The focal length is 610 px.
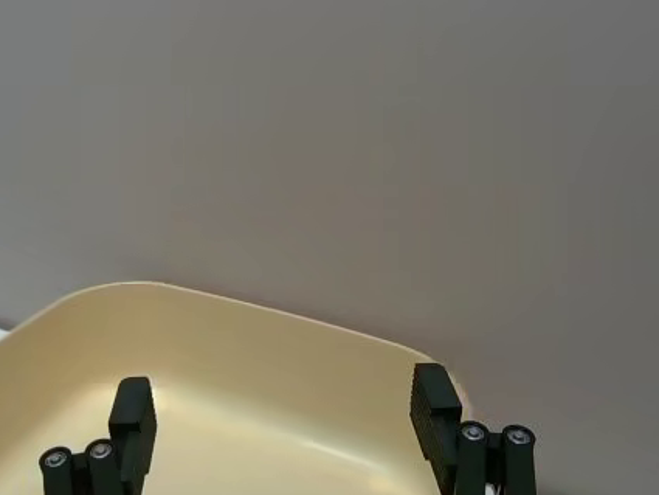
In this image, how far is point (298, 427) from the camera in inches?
14.53

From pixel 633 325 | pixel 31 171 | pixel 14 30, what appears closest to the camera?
pixel 633 325

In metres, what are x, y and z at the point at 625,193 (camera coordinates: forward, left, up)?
(0.267, -0.123, 0.022)

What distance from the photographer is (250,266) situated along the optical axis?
35.6 centimetres

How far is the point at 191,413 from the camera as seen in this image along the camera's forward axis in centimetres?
38.5

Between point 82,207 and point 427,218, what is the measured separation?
221 mm

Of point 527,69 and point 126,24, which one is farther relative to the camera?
point 126,24

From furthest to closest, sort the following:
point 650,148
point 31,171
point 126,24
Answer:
point 31,171, point 126,24, point 650,148

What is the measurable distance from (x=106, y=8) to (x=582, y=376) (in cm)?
30.7

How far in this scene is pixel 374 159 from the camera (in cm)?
30.0

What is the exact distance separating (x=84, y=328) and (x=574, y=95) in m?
0.297

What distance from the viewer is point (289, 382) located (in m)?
0.362

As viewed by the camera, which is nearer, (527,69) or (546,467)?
(527,69)

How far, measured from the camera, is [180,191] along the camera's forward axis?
35.0 centimetres

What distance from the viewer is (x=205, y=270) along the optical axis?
370mm

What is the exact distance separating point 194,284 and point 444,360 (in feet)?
0.514

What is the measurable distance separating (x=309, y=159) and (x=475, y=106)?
8.4cm

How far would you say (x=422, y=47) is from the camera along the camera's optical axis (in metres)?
0.270

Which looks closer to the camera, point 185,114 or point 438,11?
point 438,11

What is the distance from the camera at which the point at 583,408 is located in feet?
1.043

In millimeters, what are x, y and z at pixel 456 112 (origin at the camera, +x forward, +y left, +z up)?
(277, -55, 59)

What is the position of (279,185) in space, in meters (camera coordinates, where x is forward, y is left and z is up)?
(0.325, 0.027, 0.033)

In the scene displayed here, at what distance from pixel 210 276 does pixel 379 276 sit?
0.354 feet
